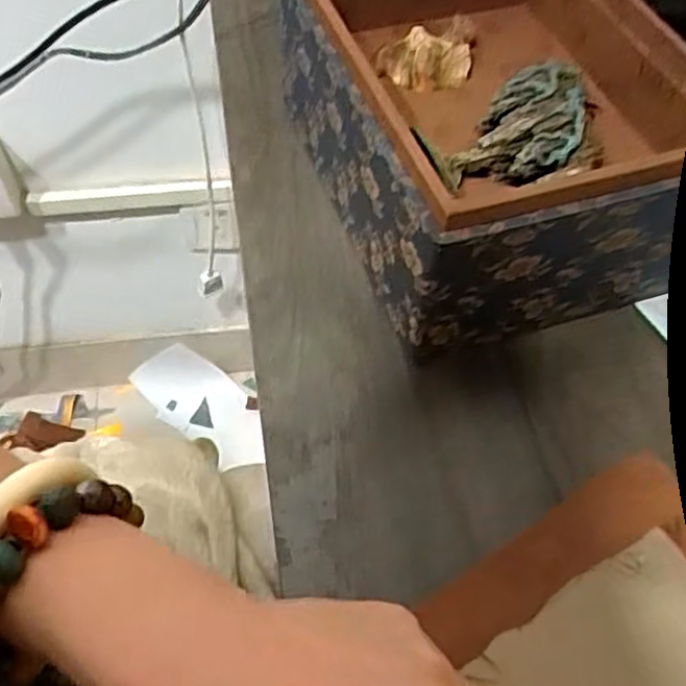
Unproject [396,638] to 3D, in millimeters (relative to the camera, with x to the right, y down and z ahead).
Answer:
(17, 93, 228)

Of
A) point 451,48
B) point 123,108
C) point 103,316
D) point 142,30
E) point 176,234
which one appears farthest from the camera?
point 103,316

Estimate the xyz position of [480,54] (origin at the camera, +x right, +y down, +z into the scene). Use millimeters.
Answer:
(78, -164, 413)

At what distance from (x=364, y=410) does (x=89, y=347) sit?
2.795ft

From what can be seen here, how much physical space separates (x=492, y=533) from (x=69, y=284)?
0.806 m

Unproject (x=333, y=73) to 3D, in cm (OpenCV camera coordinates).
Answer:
(-0.5, -13.1, 35.2)

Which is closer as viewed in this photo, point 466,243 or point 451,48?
point 466,243

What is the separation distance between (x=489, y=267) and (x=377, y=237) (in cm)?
6.6

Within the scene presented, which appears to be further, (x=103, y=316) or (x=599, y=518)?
(x=103, y=316)

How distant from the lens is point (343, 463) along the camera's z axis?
323 millimetres

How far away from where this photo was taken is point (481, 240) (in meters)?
0.291

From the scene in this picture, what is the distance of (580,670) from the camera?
27.4 cm

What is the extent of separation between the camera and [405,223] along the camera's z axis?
309 mm

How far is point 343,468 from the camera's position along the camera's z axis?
322 millimetres

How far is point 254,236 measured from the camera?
0.404 m

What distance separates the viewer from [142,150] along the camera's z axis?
0.821 metres

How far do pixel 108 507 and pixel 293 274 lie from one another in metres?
0.168

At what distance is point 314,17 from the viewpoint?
0.364 meters

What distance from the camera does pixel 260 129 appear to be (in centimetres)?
44.7

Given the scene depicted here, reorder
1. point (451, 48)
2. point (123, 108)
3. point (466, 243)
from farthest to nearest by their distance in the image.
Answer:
point (123, 108) → point (451, 48) → point (466, 243)

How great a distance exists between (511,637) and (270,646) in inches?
4.35

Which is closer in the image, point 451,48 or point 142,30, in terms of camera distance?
point 451,48

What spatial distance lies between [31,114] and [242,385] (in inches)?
21.64
